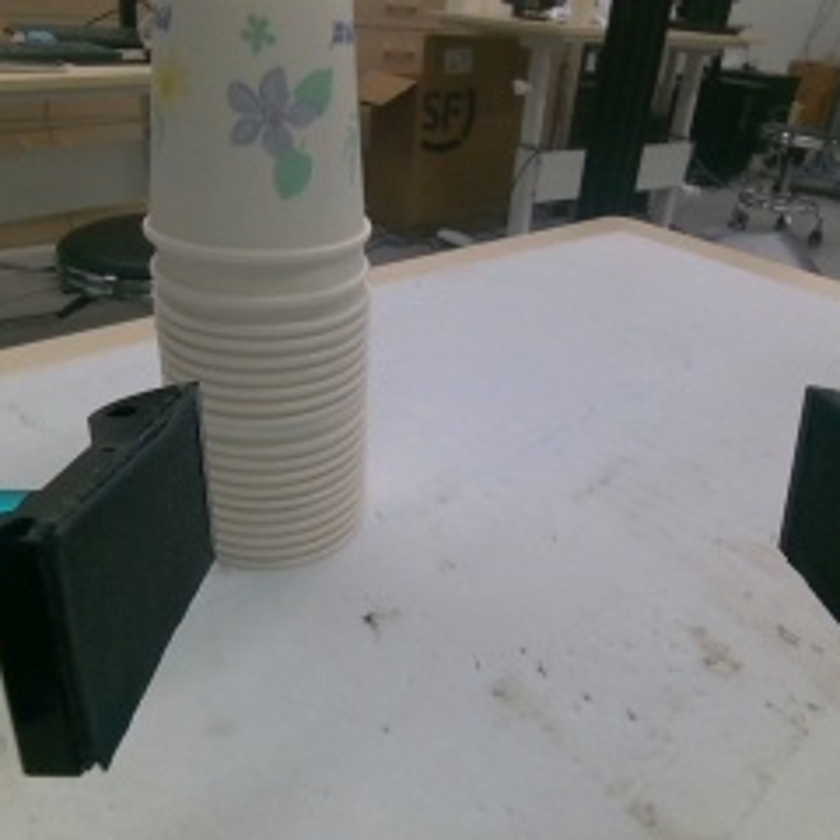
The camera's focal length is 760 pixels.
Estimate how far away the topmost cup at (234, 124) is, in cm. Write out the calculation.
True size ≈ 5.8 cm
Opposite edges: (152, 124), (358, 124)
Apparent size = 358 - 152 = 206 px
Distance = focal length * true size / apparent size = 760 * 5.8 / 206 = 21.4 cm
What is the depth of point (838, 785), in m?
0.214
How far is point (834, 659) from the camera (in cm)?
25.6
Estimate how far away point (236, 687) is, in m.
0.228
